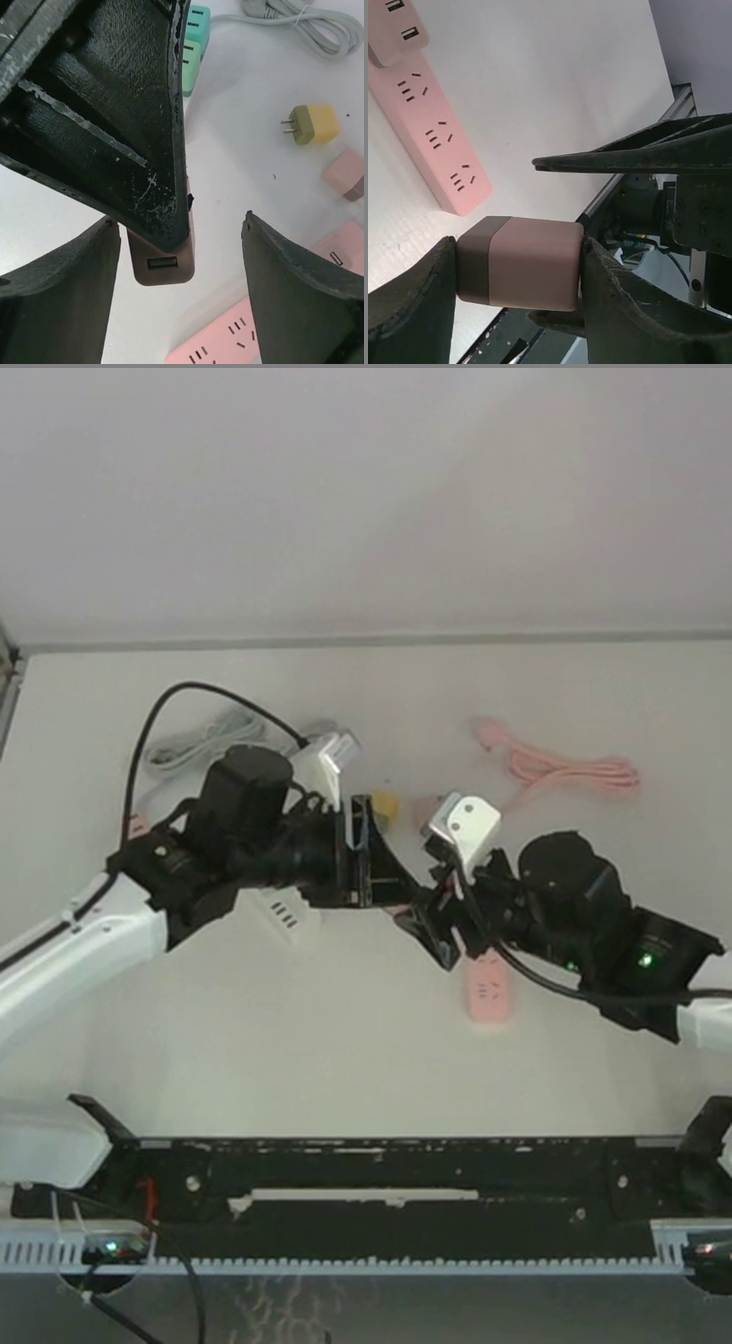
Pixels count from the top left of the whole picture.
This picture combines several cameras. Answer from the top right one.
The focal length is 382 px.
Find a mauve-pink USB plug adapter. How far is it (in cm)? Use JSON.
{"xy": [541, 267], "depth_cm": 13.1}
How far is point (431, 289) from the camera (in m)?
0.094
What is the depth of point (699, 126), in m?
0.162
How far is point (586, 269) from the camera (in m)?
0.121
